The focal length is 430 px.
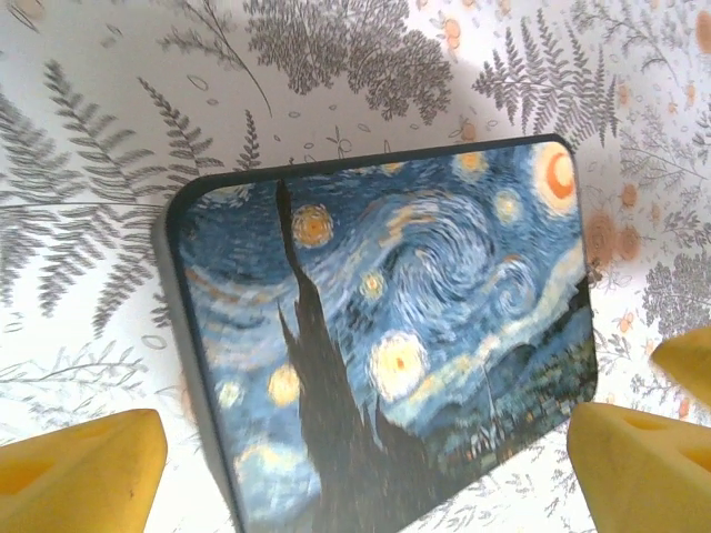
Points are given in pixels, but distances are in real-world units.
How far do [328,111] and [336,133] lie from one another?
0.44 inches

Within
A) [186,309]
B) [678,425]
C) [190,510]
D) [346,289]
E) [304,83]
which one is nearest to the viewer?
[678,425]

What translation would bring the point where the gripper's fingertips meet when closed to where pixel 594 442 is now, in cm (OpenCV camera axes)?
(4.5, 0.0, -0.9)

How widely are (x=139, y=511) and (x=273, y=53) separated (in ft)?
0.610

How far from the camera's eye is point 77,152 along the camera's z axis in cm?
16.1

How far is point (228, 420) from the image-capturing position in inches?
4.63

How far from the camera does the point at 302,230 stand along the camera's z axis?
127 millimetres

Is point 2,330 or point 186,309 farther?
point 2,330

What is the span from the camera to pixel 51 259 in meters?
0.158

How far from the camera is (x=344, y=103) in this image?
0.218 m

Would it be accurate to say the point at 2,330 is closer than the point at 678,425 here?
No

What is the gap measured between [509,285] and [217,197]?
116 millimetres

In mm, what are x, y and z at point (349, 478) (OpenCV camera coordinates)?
(-3, 67, 138)

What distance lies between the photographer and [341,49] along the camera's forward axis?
0.216 m

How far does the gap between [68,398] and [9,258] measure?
55mm

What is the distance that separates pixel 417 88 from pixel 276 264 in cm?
16.4

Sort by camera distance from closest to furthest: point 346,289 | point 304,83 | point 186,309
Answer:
1. point 186,309
2. point 346,289
3. point 304,83

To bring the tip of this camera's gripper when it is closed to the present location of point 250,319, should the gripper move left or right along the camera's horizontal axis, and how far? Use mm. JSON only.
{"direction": "left", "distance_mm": 32}

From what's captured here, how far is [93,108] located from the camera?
6.43 inches

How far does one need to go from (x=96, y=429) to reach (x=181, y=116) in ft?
0.453

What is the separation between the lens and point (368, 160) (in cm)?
13.8

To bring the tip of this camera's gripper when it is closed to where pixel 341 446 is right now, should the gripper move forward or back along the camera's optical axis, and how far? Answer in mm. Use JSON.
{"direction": "forward", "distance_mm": 42}

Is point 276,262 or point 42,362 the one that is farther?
point 42,362

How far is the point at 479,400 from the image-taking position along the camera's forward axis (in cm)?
16.6

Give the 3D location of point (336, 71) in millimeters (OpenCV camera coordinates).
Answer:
(-12, -98, 215)

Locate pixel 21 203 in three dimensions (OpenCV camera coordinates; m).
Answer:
(-0.121, -0.023, 0.153)

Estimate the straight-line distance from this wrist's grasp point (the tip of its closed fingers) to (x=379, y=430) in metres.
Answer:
0.053
